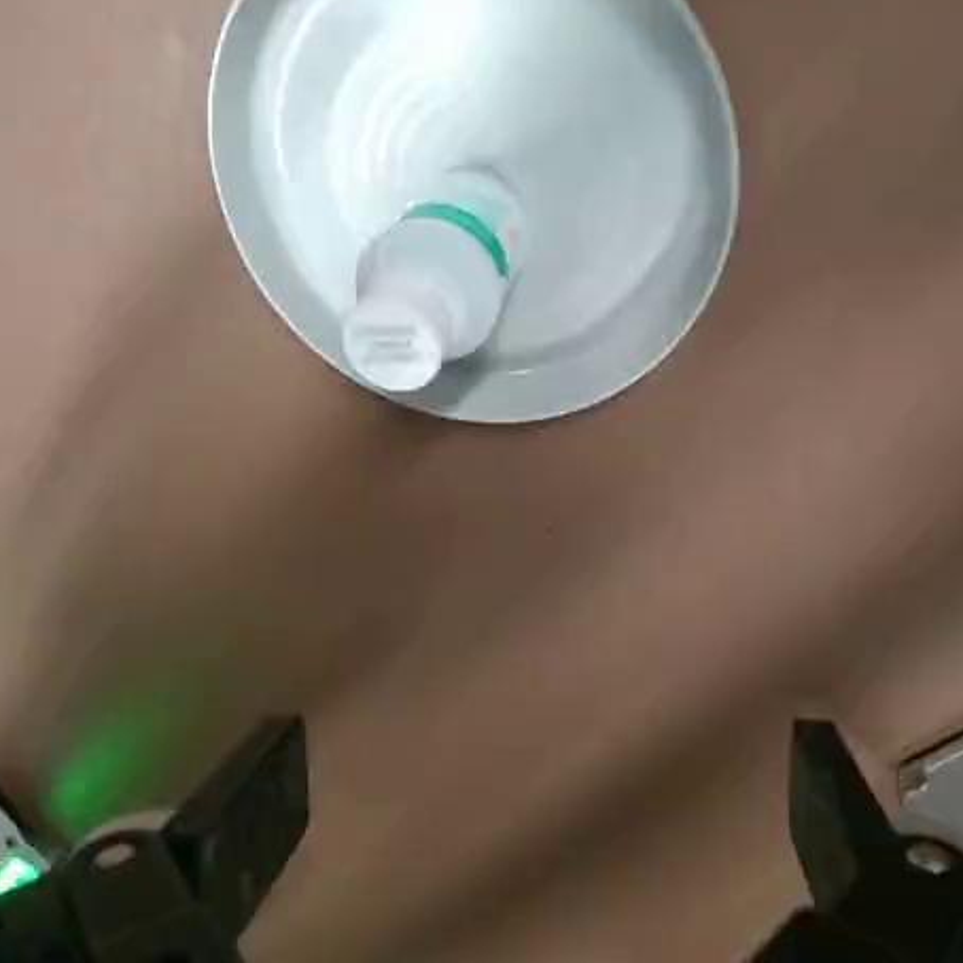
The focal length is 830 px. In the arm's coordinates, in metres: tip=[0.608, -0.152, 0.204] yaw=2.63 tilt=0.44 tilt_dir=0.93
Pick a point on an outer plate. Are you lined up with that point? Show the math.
Outer plate: at (378, 66)
Where the gripper would land: (612, 326)
Error right in the picture ≈ -0.080 m
Error up in the picture ≈ 0.093 m
Picture right, in the arm's axes = (cos(yaw), sin(yaw)) = (cos(2.63), sin(2.63)) = (-0.872, 0.490)
Picture up, in the arm's axes = (-sin(yaw), cos(yaw)) = (-0.490, -0.872)
Move = error right × picture right + error up × picture up = -0.080 × (-0.872, 0.490) + 0.093 × (-0.490, -0.872) = (0.024, -0.120) m
Goal = tip + move = (0.608, -0.152) + (0.024, -0.120) = (0.632, -0.272) m
Distance to move = √(0.024² + (-0.120)²) = 0.122 m
Lined up (within 0.02 m)? 0.122 ≥ 0.02, so no
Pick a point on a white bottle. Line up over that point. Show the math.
White bottle: at (435, 274)
Where the gripper would land: (612, 326)
Error right in the picture ≈ -0.046 m
Error up in the picture ≈ 0.047 m
Picture right, in the arm's axes = (cos(yaw), sin(yaw)) = (cos(2.63), sin(2.63)) = (-0.872, 0.490)
Picture up, in the arm's axes = (-sin(yaw), cos(yaw)) = (-0.490, -0.872)
Move = error right × picture right + error up × picture up = -0.046 × (-0.872, 0.490) + 0.047 × (-0.490, -0.872) = (0.017, -0.064) m
Goal = tip + move = (0.608, -0.152) + (0.017, -0.064) = (0.625, -0.216) m
Distance to move = √(0.017² + (-0.064)²) = 0.066 m
Already lined up (within 0.02 m)? 0.066 ≥ 0.02, so no
